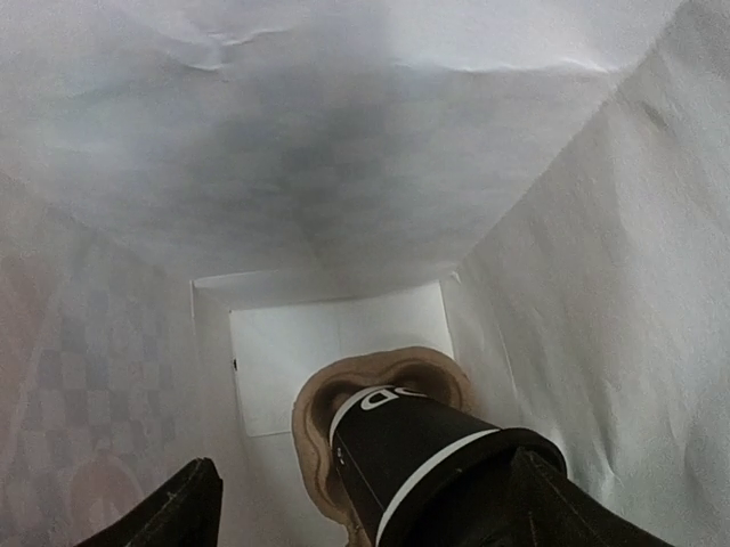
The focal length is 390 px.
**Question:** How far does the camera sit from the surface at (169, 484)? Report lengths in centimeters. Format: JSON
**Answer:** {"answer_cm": 7.5}

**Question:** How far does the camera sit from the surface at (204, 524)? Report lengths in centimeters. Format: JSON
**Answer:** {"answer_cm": 8.1}

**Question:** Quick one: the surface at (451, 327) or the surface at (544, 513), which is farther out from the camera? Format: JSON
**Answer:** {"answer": "surface at (451, 327)"}

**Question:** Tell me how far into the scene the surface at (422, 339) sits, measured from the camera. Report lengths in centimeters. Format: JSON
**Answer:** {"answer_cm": 26.2}

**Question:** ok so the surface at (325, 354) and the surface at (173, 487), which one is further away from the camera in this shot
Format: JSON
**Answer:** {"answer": "surface at (325, 354)"}

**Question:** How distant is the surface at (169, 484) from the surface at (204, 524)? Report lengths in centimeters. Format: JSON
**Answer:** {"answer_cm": 1.7}

